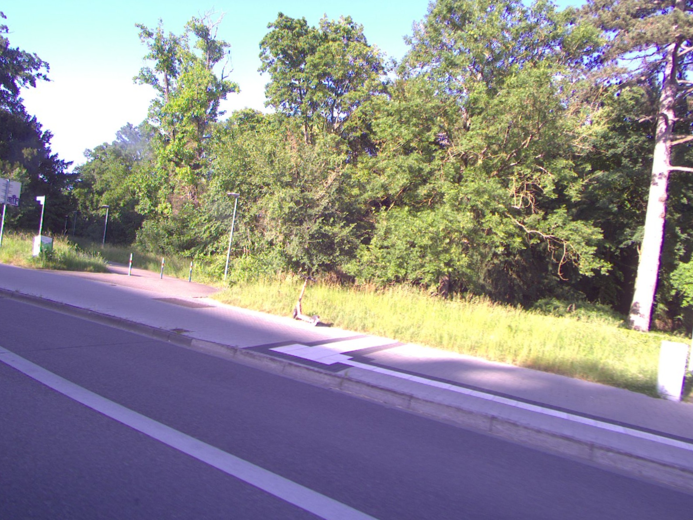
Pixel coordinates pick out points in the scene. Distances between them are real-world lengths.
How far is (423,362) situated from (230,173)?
18.8 m

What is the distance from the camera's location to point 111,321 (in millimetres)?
8375

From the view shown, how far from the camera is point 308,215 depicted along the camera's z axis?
20.5 m

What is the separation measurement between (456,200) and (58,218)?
39550 millimetres

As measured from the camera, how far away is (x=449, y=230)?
18076 millimetres

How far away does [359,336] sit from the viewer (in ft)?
33.6

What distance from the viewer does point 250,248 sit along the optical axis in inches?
943

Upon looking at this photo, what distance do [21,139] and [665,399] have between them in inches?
1898

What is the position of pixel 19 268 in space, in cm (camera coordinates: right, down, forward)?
(-1239, 31, 1551)

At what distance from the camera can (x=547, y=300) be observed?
3006cm

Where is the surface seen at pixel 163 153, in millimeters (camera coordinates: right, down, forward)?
(-14590, -8166, 33414)

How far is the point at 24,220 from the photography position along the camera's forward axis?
35193 mm

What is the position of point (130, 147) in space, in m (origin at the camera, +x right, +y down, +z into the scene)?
(-39.11, -19.47, 75.63)

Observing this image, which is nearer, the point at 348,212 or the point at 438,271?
the point at 438,271

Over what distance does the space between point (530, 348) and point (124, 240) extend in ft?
149

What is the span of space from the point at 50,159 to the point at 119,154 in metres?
30.0

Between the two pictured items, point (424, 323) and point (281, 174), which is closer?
point (424, 323)

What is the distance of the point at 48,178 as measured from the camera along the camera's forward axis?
39.5 metres

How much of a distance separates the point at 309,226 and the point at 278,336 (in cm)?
1202

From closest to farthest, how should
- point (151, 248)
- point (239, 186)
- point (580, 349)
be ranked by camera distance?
point (580, 349) < point (239, 186) < point (151, 248)

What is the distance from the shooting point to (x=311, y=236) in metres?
20.5

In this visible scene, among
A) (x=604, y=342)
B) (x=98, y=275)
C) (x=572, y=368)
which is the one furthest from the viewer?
(x=98, y=275)

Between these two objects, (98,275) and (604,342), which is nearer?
(604,342)
